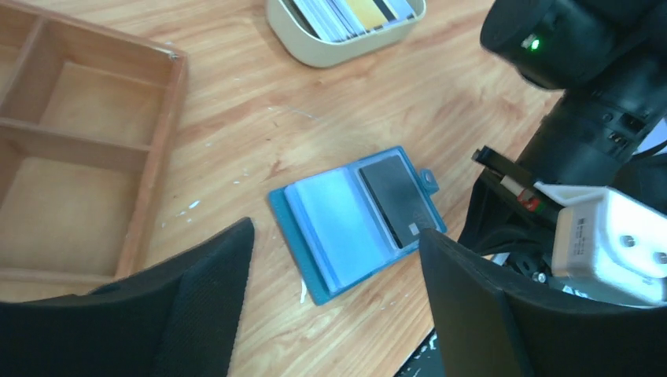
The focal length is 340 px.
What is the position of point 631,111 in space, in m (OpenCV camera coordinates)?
(0.177, -0.049, 0.204)

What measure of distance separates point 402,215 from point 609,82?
0.605 feet

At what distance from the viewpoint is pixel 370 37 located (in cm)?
35.5

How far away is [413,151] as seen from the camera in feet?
1.230

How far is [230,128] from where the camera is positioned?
0.988 ft

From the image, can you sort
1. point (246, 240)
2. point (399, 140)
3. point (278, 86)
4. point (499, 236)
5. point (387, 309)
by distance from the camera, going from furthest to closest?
point (399, 140) > point (278, 86) > point (387, 309) > point (499, 236) > point (246, 240)

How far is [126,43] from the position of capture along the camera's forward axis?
24.3cm

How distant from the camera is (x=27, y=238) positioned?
0.215 meters

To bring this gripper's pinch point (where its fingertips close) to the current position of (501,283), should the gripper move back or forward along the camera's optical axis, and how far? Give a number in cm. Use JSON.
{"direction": "back", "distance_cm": 6.5}

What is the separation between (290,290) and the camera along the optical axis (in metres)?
0.275

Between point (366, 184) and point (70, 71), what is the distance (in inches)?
10.14

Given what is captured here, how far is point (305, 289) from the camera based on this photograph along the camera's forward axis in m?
0.279

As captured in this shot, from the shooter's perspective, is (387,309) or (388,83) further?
(388,83)

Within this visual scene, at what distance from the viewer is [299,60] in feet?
1.136

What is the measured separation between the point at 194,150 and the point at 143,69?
7.3 centimetres

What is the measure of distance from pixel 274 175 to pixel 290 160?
0.88 inches

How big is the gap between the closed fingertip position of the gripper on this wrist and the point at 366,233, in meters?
0.159

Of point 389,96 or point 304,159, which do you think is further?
point 389,96

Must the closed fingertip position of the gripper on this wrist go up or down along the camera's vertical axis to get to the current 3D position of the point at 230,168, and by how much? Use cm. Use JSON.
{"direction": "up", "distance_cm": 3.8}

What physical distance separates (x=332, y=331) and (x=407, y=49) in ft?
1.130

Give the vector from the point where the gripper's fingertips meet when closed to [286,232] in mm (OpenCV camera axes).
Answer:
(-43, 15, 134)

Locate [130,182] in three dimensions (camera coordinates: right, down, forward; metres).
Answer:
(-0.154, -0.007, 0.249)

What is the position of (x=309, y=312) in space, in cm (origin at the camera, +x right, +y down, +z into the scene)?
(-2.4, 9.7, 27.5)

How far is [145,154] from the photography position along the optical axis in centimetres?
22.3

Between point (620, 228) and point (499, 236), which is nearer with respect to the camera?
point (620, 228)

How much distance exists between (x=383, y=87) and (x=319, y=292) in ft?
0.790

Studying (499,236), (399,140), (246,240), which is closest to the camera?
(246,240)
